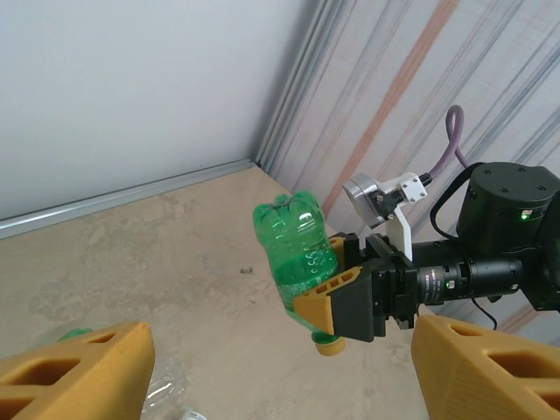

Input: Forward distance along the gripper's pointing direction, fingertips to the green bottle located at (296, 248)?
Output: 18.1 cm
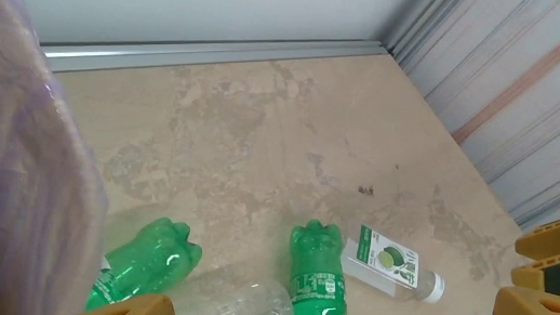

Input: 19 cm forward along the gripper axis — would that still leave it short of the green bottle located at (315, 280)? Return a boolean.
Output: true
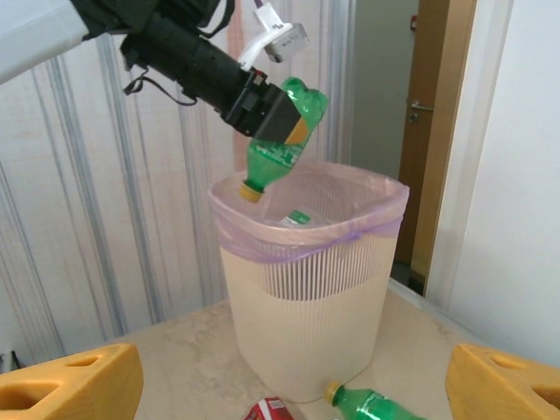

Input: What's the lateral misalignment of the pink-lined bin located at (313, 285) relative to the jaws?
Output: right 2.2 cm
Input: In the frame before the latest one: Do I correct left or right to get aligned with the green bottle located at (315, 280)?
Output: left
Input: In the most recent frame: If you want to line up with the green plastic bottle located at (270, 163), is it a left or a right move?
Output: left
